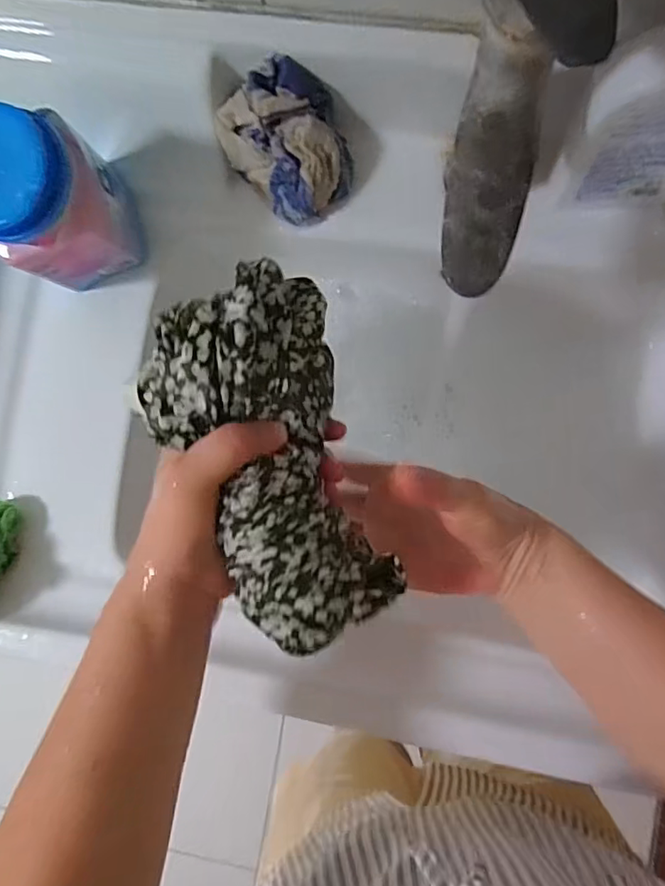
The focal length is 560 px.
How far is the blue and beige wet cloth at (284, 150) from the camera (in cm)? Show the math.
Edges: (239, 85), (346, 199)
Real span ≈ 11.5 cm
Apparent span = √((346 - 239)² + (199 - 85)²) = 156 px
Distance = focal length · real span / apparent span = 560 · 11.5 / 156 = 41.3 cm
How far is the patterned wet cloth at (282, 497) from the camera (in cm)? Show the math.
Edges: (215, 293), (318, 652)
Real span ≈ 19.6 cm
Apparent span = √((318 - 215)² + (652 - 293)²) = 373 px
Distance = focal length · real span / apparent span = 560 · 19.6 / 373 = 29.4 cm
